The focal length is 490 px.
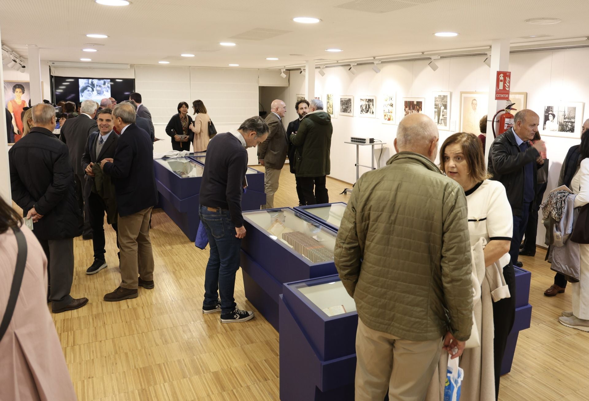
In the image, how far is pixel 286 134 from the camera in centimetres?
754

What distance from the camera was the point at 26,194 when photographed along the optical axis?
412 centimetres

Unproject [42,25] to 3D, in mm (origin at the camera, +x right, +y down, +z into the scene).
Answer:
(-2878, -2003, 5594)

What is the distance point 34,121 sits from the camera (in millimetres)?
4059

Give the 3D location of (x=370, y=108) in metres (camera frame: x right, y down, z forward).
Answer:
(1.65, -1.99, 10.62)

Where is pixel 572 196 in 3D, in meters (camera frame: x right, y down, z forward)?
(2.40, -0.04, 4.23)

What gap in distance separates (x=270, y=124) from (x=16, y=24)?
3.23 metres

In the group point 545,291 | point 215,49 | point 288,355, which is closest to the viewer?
point 288,355

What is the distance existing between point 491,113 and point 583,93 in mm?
1087

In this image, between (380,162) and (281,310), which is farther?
(380,162)

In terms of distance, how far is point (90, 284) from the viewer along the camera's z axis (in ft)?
16.8

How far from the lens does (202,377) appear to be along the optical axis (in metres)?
3.42

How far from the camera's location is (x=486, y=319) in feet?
8.10

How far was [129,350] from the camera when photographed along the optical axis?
12.5ft

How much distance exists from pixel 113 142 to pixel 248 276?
1.79 m

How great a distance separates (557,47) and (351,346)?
557 cm

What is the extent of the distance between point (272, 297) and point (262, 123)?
141 centimetres

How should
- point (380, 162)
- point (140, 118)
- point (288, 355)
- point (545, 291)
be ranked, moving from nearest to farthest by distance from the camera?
point (288, 355) < point (545, 291) < point (140, 118) < point (380, 162)

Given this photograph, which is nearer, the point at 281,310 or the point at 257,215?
the point at 281,310

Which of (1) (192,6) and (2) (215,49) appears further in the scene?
(2) (215,49)

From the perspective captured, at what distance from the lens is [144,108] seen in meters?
7.88

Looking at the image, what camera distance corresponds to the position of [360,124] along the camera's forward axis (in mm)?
11086

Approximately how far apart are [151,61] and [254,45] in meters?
5.19
